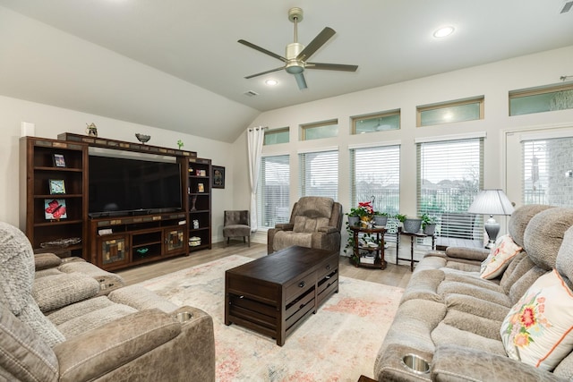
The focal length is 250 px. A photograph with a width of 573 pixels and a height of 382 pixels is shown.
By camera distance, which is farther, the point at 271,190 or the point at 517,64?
the point at 271,190

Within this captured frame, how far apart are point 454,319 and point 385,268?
2661 mm

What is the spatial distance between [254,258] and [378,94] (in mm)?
3589

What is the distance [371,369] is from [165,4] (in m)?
3.53

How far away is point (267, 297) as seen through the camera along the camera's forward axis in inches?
79.5

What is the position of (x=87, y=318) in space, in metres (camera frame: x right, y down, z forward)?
(-1.11, 0.71, 1.41)

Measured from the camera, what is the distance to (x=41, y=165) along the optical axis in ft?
11.3

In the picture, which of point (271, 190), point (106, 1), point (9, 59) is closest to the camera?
point (106, 1)

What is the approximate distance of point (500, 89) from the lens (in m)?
3.49

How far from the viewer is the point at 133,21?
2.65m

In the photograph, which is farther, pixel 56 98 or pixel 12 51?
pixel 56 98

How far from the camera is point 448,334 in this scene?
1.28 m

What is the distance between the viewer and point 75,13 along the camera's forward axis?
2535mm

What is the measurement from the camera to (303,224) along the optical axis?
14.7 feet

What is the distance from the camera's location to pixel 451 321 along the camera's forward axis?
4.55 feet

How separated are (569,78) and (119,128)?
639 cm

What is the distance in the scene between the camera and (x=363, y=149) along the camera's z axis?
4617 millimetres

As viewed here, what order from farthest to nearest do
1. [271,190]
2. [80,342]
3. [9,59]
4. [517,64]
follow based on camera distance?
[271,190] > [517,64] > [9,59] > [80,342]

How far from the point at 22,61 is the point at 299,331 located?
4.19 meters

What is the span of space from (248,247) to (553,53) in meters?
5.51

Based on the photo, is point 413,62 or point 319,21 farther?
point 413,62

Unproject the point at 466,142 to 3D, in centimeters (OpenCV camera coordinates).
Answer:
(269, -72, 378)

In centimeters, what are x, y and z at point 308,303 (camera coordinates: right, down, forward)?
(21, 105, 236)
